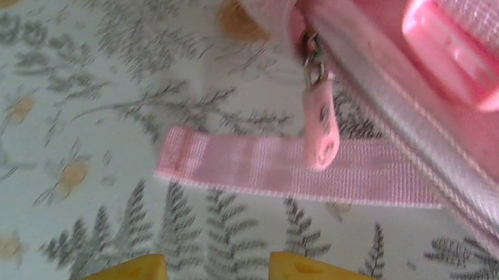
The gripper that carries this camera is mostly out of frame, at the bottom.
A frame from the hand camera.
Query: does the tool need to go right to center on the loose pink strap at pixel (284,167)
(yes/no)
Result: Yes.
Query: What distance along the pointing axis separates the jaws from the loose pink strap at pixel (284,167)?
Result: 6.7 cm.
